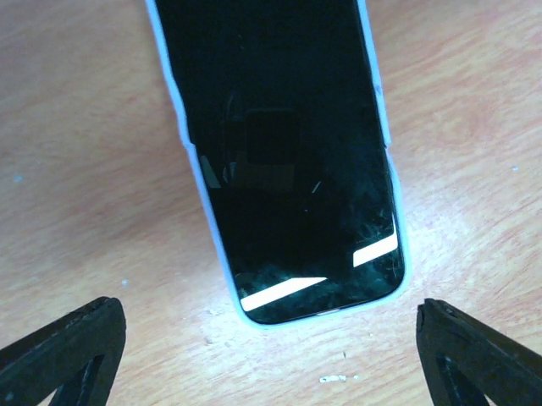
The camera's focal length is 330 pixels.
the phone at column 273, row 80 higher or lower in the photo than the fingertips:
higher
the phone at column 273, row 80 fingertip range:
8.4 centimetres
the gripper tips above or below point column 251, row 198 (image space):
below
